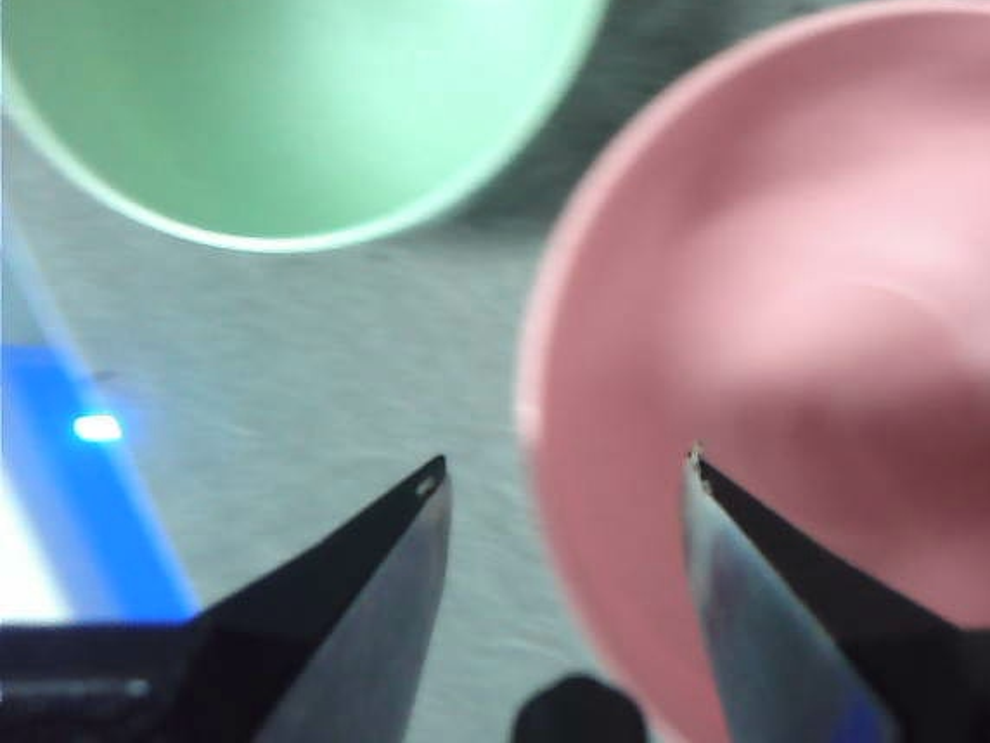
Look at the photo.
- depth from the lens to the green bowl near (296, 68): 24 cm
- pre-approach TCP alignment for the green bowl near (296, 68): Left: 8 cm; up: 6 cm
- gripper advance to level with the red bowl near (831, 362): 9 cm
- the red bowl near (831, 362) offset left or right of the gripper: Right: 7 cm
